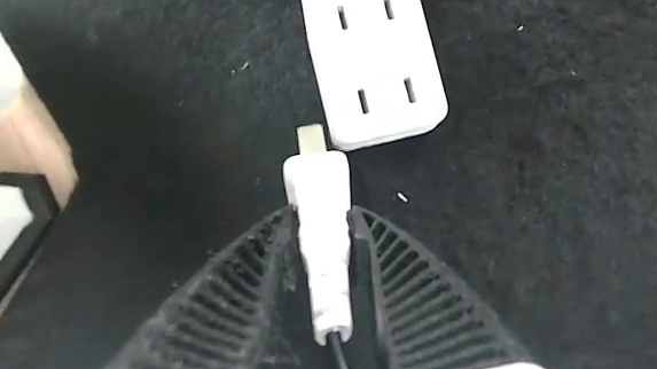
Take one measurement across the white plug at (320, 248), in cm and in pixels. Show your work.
Physical size ≈ 5.3 cm
Edges: (313, 126), (326, 339)
Size in the image = √((326 − 313)² + (339 − 126)²) = 213 px
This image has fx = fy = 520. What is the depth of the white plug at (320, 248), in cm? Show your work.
Distance from the camera = focal length × physical size / size in the image = 520 × 5.3 / 213 = 12.9 cm
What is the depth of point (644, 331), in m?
0.149
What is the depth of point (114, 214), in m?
0.145
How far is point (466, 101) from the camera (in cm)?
15.1
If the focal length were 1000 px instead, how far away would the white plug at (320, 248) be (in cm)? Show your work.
Distance from the camera = focal length × physical size / size in the image = 1000 × 5.3 / 213 = 24.9 cm
